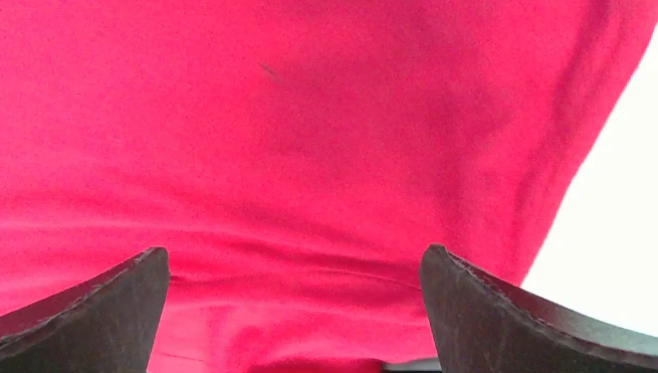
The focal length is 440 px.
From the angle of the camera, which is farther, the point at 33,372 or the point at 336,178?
the point at 336,178

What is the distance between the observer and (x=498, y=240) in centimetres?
20.1

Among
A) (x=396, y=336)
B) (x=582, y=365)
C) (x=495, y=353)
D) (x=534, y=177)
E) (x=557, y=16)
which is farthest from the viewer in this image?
(x=396, y=336)

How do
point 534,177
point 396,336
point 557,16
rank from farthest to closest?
point 396,336 → point 534,177 → point 557,16

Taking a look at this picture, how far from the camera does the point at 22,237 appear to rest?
238 millimetres

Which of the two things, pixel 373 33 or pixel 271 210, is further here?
pixel 271 210

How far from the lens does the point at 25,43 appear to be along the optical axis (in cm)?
19.3

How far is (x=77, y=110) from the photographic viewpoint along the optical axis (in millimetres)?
202

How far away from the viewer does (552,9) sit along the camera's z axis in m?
0.16

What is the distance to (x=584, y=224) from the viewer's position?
195mm

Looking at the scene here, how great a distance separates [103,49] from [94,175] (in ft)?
0.21

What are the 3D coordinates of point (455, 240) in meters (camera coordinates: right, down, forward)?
(0.056, 0.024, 0.200)

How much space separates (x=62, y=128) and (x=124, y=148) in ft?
0.11

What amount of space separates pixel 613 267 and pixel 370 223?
10.9cm

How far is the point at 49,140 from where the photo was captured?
210 millimetres

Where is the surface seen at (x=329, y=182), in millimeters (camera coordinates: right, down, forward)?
(-1, -2, 199)

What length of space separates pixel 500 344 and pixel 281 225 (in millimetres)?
134

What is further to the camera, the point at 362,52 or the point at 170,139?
the point at 170,139

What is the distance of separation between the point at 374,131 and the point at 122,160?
0.412ft

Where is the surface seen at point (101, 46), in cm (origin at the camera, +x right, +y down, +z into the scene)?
(-10.3, -6.3, 18.9)

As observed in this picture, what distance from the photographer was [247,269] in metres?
0.22

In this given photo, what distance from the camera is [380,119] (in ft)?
0.61

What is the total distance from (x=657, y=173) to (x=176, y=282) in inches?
9.03
